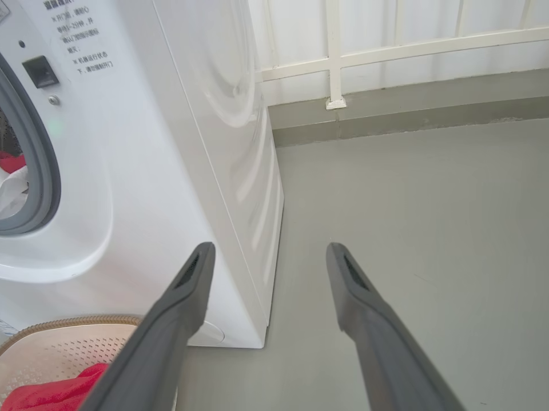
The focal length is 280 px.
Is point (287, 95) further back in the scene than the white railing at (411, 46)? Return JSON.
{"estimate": true}
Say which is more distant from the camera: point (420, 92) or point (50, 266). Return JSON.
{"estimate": "point (420, 92)"}
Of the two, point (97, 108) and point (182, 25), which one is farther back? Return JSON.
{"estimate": "point (182, 25)"}
